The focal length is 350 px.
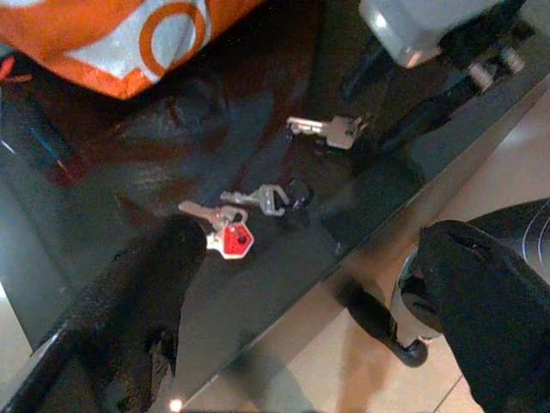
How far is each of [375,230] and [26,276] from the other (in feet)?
0.70

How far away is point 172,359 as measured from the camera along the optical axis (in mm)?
78

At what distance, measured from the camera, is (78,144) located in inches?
9.82

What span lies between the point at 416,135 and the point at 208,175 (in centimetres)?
14.3

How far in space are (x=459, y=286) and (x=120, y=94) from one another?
0.894 ft

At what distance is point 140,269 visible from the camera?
0.227 ft

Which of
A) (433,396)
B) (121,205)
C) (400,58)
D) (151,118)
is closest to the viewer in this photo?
(400,58)

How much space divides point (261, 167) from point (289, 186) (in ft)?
0.08

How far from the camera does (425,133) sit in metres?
0.24

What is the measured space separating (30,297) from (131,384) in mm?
180

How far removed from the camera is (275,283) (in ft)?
0.66

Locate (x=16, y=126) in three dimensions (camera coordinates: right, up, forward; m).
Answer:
(-0.192, 0.061, 0.255)

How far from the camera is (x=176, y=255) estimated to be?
0.273ft

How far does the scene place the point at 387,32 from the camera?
146 millimetres

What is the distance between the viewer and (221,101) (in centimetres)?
26.6

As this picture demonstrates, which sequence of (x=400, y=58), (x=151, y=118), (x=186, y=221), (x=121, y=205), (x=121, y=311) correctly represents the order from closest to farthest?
1. (x=121, y=311)
2. (x=186, y=221)
3. (x=400, y=58)
4. (x=121, y=205)
5. (x=151, y=118)

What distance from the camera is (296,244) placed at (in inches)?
8.29

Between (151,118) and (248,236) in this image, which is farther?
(151,118)

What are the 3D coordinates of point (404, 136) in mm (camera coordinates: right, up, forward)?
(86, 49, 234)

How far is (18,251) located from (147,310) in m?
0.20

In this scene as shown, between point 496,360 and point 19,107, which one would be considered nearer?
point 496,360

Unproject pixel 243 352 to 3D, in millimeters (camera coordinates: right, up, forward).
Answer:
(-18, -77, 187)
